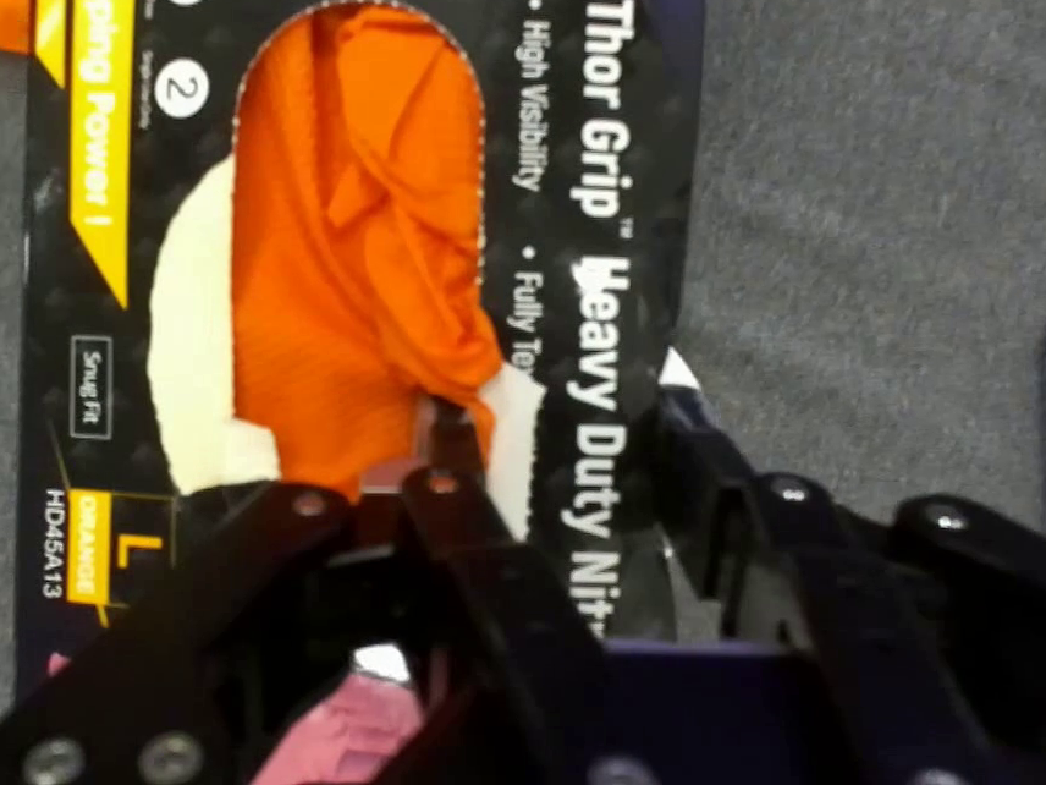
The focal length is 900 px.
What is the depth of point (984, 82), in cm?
30.7
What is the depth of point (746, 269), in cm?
30.9
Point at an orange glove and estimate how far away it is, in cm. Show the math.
Pixel: (362, 324)
Edges: (233, 253), (478, 249)
Size in the image = √((478 − 233)² + (253 − 249)²) = 245 px
Real size ≈ 4.3 cm
Depth = focal length × real size ÷ size in the image = 900 × 4.3 ÷ 245 = 15.8 cm
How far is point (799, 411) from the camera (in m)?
0.315
